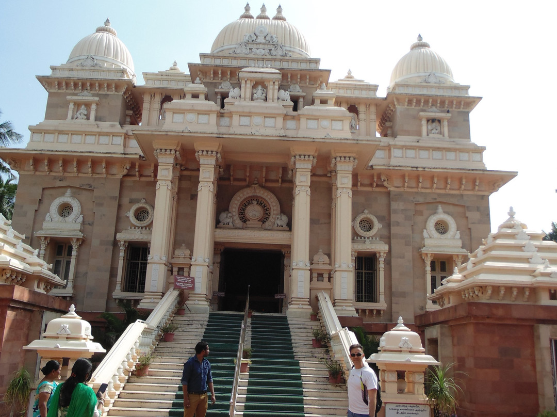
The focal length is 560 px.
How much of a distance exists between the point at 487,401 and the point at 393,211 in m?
13.0

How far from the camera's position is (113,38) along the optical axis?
29.8 m

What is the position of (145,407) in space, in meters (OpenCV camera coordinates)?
(-3.17, 4.74, 13.24)

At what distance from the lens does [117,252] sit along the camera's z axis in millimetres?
25109

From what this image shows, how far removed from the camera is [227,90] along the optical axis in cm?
2664

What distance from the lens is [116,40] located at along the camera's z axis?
29953mm

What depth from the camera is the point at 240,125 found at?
875 inches

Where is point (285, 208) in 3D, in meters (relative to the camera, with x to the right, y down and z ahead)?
(0.34, 0.01, 25.53)

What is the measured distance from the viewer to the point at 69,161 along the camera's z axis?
25703mm

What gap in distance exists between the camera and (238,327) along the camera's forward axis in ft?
62.2

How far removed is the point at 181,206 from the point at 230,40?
9686 millimetres

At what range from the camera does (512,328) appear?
13.8 meters

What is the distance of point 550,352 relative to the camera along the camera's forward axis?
13320 mm

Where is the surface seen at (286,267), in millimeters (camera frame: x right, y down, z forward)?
(356, 2633, 24812)

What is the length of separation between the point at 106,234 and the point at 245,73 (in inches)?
376

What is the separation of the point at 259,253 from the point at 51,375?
2098 cm

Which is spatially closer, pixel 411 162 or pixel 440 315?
pixel 440 315

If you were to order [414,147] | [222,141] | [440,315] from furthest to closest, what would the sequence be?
[414,147] > [222,141] > [440,315]

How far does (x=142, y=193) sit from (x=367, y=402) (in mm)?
19061

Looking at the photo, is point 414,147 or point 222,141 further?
point 414,147

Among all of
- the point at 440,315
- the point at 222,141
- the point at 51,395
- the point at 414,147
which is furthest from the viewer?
the point at 414,147

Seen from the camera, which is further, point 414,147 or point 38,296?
point 414,147

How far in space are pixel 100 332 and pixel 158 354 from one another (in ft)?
10.7
